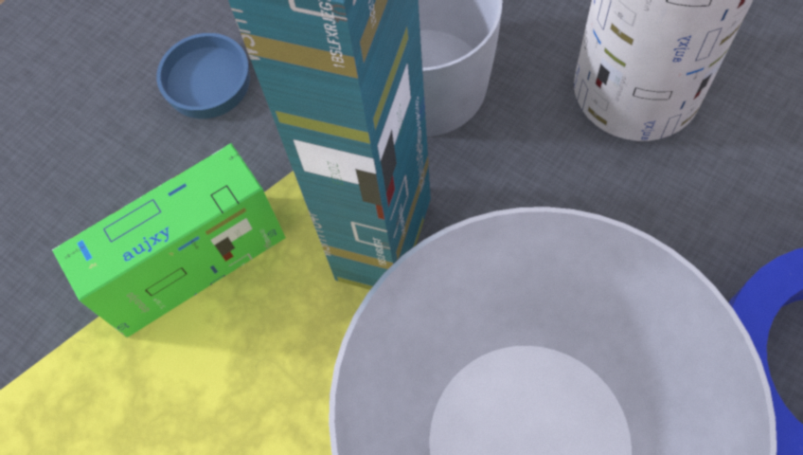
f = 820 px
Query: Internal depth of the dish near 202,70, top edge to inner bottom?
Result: Approx. 0.9 centimeters.
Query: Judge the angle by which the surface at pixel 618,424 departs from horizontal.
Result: Approx. 0 deg.
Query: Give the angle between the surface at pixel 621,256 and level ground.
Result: Approx. 79 deg.
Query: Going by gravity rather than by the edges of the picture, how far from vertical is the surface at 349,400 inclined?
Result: Approx. 12 deg.
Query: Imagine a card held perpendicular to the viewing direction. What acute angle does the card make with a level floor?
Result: Approx. 24 deg.
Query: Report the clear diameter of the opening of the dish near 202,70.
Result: Approx. 4.6 centimeters.
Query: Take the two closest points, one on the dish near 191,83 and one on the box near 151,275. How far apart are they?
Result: Approx. 5.5 centimeters.
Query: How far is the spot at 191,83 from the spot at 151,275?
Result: Approx. 13.5 centimeters.
